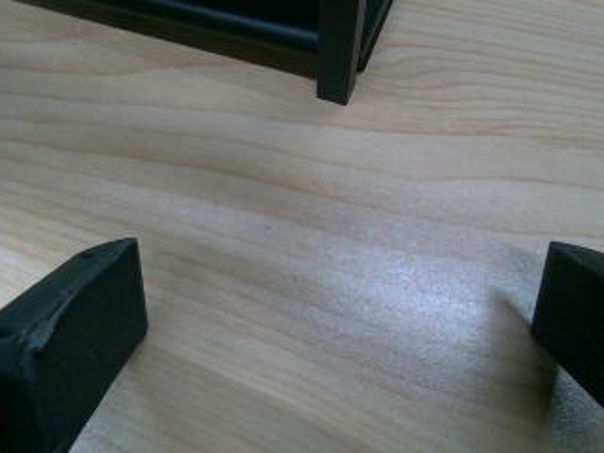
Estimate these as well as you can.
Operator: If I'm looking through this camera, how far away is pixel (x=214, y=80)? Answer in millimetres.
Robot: 176
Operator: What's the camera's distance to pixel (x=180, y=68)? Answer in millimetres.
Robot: 180
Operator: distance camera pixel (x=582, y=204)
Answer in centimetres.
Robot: 14.3
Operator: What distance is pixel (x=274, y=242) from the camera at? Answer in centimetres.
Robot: 14.3
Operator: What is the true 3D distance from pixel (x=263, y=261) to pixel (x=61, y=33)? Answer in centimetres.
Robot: 15.6
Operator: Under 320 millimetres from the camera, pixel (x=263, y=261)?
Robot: Yes.
